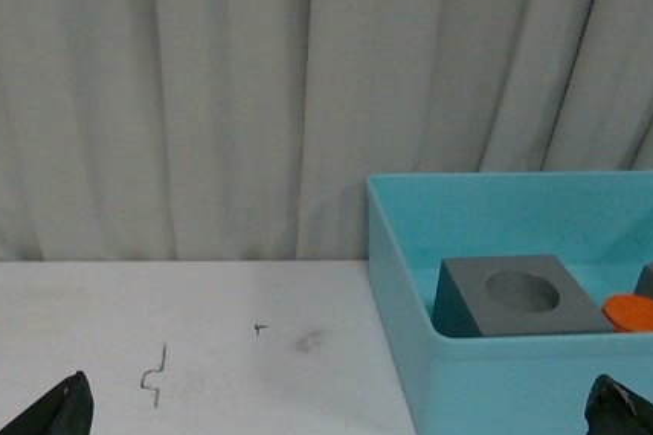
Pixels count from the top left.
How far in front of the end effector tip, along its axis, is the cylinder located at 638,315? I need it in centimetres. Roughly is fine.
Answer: 26 centimetres.
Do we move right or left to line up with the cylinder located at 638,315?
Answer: Right.
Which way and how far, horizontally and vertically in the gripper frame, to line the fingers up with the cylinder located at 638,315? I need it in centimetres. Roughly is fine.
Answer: 24 centimetres right, then 17 centimetres down.
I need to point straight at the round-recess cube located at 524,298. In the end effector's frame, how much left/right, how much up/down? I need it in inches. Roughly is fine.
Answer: 7 inches right, then 7 inches down.
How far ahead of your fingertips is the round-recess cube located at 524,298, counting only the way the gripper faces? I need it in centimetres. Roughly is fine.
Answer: 28 centimetres.
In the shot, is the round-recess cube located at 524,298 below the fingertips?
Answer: No.
